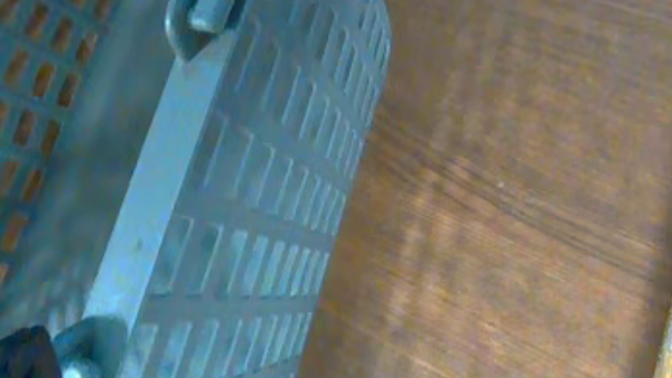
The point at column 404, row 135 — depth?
17 inches
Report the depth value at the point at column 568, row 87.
16 inches
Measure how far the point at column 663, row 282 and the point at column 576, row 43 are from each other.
7 inches
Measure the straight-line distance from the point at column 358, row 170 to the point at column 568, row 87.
6 inches
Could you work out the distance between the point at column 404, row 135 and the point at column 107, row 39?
9 inches
